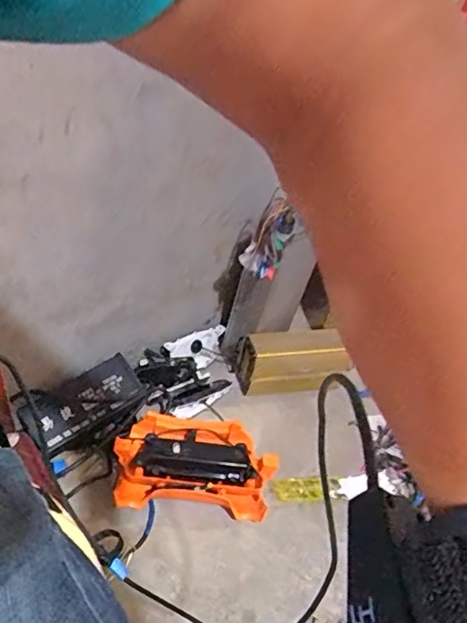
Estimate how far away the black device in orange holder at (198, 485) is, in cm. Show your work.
Opposite edges: (113, 451), (278, 468)
True size ≈ 29.0 cm
Apparent size = sqrt((278 - 113)^2 + (468 - 451)^2) = 166 px
Focal length ≈ 540 px
Distance from the camera = focal length * true size / apparent size = 540 * 29.0 / 166 = 94.3 cm
